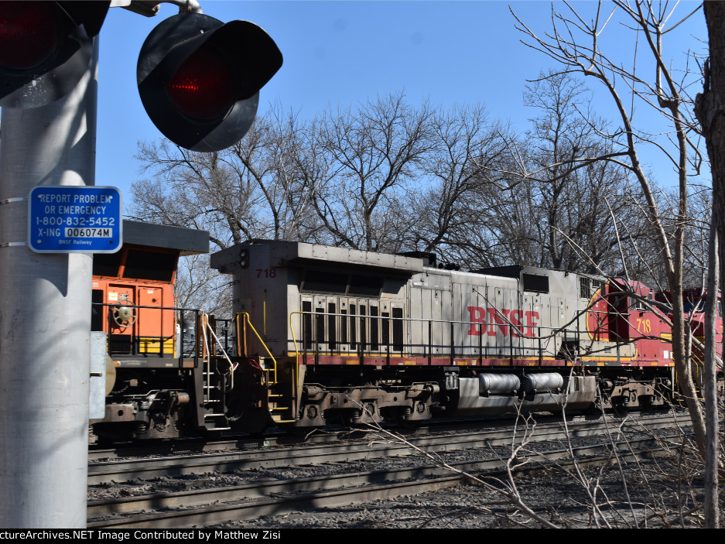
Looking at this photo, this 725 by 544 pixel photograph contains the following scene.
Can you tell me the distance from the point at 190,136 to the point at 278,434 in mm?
10728

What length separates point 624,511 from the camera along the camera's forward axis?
728 cm

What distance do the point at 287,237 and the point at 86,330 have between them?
26.2 m

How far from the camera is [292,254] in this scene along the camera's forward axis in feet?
41.6

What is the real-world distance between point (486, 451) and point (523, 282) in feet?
19.8

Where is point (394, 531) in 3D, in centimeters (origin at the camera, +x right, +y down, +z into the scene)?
(23, 183, 478)

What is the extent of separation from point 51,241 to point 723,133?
3419 millimetres

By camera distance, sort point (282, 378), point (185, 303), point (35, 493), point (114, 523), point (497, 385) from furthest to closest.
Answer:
1. point (185, 303)
2. point (497, 385)
3. point (282, 378)
4. point (114, 523)
5. point (35, 493)

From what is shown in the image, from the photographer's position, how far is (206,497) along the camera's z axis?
293 inches

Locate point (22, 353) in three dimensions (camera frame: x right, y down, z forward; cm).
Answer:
(-145, 35, 290)

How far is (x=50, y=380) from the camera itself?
2.93 m

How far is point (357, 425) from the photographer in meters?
13.8

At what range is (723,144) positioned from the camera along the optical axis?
359 cm

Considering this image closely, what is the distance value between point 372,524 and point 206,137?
4.33 m

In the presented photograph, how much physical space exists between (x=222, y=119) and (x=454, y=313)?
492 inches

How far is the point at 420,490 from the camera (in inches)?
324

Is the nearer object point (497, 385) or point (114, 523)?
point (114, 523)

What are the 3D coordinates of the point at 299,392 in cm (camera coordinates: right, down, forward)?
(-114, 216, 1216)

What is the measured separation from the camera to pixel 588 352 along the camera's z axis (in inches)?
233

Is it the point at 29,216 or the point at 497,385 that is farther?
the point at 497,385

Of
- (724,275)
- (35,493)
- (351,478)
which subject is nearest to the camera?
(35,493)

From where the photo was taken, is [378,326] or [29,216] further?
[378,326]

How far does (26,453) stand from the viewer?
288 cm
